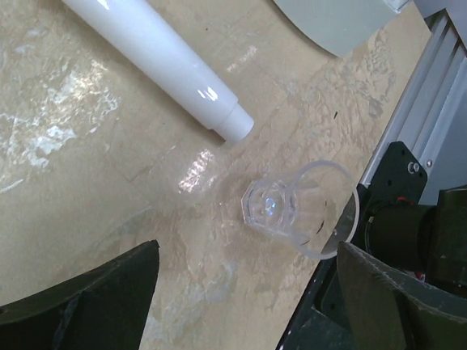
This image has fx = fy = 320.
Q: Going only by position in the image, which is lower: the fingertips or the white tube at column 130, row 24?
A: The fingertips.
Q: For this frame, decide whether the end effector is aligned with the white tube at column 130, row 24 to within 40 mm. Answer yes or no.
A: No.
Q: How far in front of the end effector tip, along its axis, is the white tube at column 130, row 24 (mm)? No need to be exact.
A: 111 mm.
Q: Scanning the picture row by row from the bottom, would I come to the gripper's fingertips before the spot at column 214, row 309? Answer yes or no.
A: No.
